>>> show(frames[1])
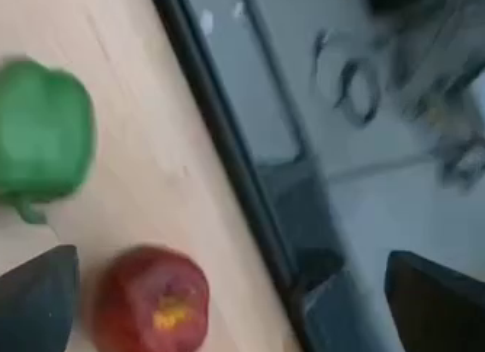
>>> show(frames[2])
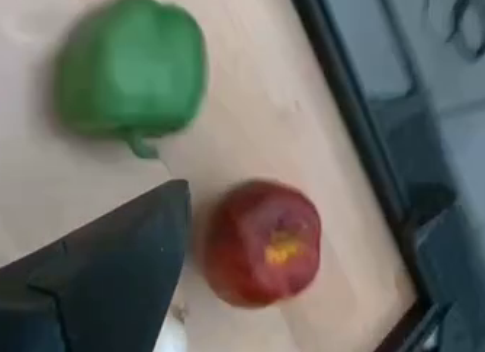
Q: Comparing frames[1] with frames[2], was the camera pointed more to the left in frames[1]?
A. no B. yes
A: A.
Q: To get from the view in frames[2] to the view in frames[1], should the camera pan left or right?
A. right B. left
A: A.
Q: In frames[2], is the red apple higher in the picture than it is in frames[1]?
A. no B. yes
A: B.
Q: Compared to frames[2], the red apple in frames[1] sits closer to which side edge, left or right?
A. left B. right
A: A.
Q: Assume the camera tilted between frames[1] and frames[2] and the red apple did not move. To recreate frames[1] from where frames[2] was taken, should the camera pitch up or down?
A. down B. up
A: B.
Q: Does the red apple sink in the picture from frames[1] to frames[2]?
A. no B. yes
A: A.
